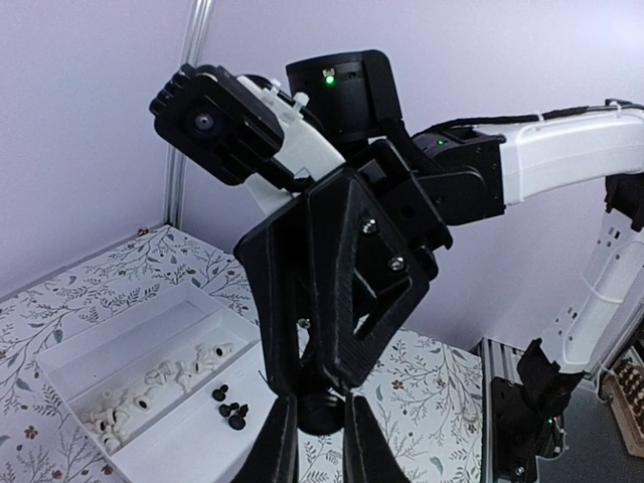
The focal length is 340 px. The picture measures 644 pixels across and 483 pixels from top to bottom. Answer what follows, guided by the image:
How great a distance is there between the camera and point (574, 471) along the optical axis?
1.058 feet

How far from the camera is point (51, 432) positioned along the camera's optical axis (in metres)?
0.247

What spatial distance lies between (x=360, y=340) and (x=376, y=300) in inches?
1.44

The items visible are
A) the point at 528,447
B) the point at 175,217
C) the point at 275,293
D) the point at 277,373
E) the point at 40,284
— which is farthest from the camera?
the point at 175,217

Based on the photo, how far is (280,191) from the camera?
0.553ft

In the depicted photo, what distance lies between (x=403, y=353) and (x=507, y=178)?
0.385m

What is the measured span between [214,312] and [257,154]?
0.376 m

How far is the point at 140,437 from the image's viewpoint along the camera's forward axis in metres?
0.268

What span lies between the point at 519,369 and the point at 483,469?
14.2cm

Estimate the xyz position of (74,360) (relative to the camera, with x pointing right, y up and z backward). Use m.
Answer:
(-0.308, -0.156, -0.338)

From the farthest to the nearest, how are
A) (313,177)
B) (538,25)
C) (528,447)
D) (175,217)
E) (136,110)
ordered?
(175,217) → (136,110) → (538,25) → (528,447) → (313,177)

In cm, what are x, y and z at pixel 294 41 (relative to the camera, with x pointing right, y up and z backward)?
(-4.5, 35.0, -54.9)

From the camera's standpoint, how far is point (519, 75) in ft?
1.428

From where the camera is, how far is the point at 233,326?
18.62 inches

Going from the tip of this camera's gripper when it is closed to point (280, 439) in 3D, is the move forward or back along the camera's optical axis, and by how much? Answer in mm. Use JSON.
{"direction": "back", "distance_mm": 25}

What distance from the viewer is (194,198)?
74.0 cm

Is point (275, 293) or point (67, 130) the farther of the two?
point (67, 130)

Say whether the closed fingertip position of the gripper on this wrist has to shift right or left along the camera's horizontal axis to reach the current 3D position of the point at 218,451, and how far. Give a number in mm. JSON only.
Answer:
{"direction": "left", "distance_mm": 106}

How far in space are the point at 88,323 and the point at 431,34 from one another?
0.679 meters

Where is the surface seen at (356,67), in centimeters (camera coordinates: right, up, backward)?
(2.4, 10.6, -19.8)

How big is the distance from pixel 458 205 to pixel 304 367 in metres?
0.158

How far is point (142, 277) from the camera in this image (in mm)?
534

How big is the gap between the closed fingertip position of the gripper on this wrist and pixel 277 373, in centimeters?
1.7

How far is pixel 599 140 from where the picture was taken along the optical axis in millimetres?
203

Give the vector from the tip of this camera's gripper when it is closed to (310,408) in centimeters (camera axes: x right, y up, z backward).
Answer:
(-0.3, 0.6, 1.0)

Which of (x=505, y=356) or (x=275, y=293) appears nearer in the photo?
(x=275, y=293)
